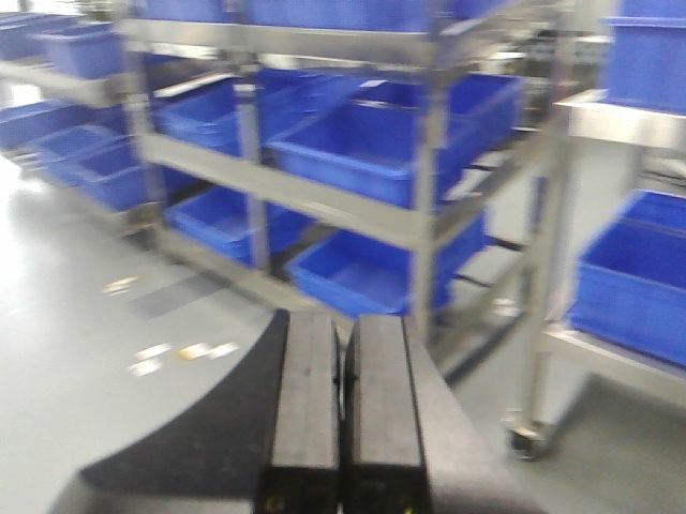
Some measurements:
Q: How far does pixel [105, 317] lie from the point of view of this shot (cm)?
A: 187.7 centimetres from the camera.
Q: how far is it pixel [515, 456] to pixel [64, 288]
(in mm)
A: My estimate is 1695 millimetres.
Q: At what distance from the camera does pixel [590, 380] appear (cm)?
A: It's about 158.5 centimetres away.
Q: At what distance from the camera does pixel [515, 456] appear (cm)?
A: Maybe 132.8 centimetres.
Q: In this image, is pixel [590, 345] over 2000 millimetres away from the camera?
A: No
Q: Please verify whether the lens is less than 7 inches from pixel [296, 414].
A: Yes
